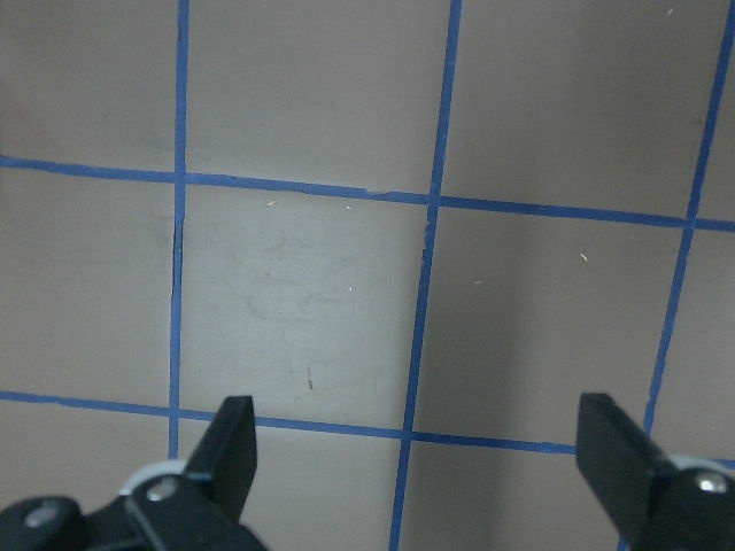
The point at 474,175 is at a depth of 49.7 cm.
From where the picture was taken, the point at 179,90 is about 48.8 cm away.
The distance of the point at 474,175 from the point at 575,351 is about 20.1 cm.
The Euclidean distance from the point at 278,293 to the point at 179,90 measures 20.7 cm.
